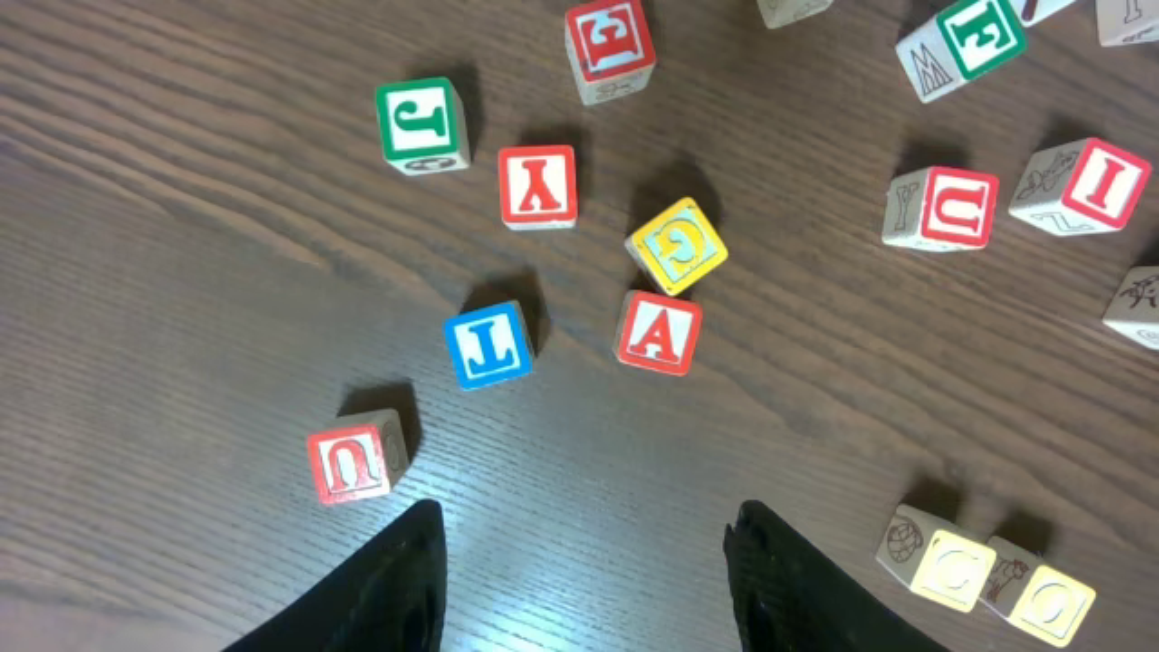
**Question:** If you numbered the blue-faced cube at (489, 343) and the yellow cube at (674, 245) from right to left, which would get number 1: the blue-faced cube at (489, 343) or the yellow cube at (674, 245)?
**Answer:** the yellow cube

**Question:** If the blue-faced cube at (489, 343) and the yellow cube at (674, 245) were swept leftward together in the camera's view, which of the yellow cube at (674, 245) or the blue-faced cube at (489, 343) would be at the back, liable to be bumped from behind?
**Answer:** the yellow cube

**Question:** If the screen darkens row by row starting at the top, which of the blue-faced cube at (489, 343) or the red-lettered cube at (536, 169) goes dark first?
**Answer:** the red-lettered cube

